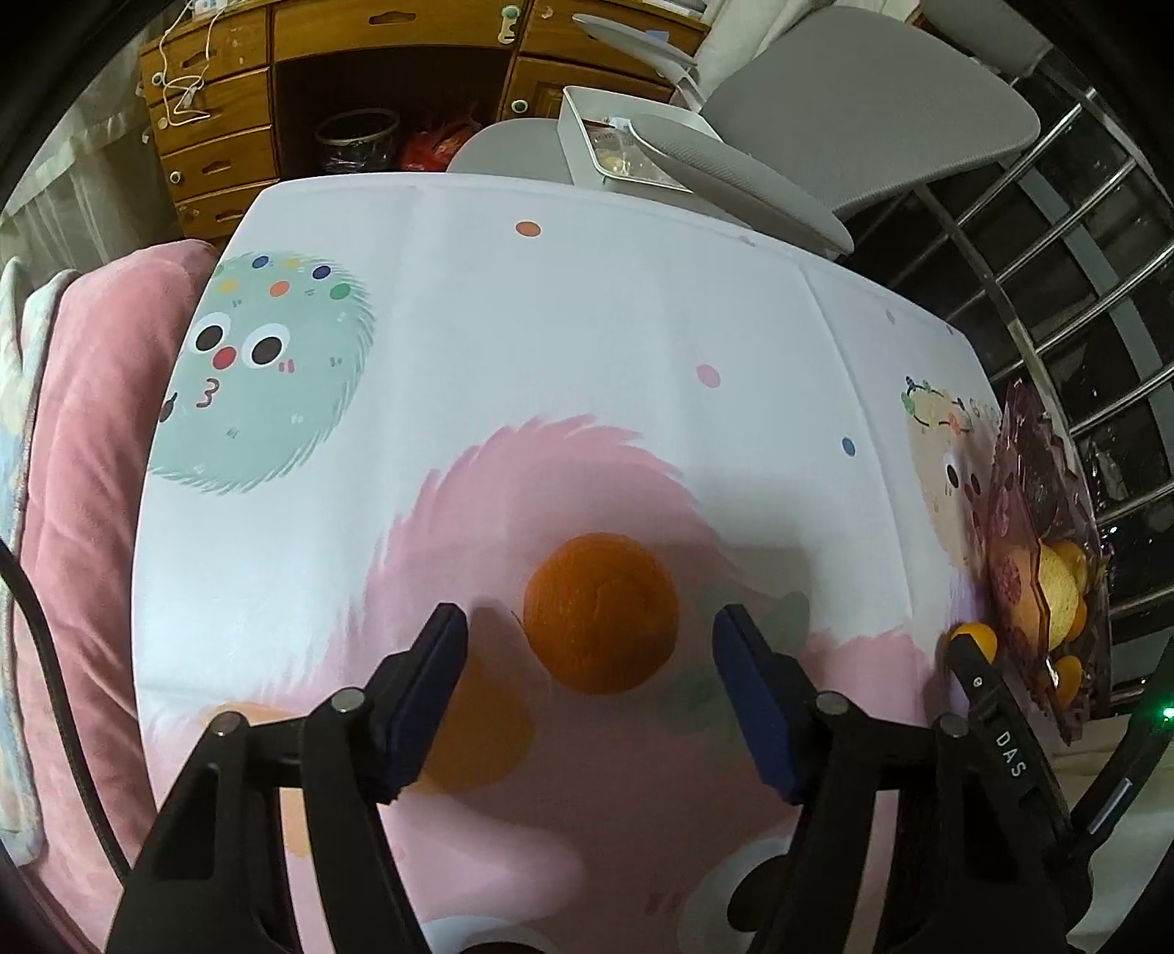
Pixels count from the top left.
The photo places the large orange at a depth of one hundred eight millimetres.
When the white box and the cartoon tablecloth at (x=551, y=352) are compared by camera distance, the farther is the white box.
